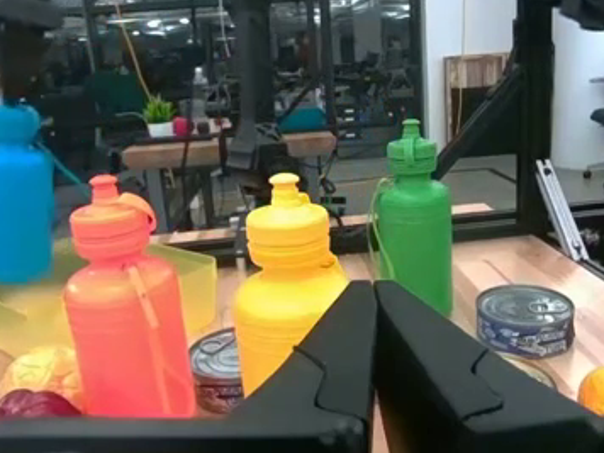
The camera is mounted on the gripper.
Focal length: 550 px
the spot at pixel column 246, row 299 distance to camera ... 0.317m
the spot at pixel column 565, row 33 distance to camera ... 3.512m
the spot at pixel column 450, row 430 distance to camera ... 0.061m
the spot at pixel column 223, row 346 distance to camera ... 0.484m
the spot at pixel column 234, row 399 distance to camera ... 0.436m
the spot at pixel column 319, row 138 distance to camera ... 2.011m
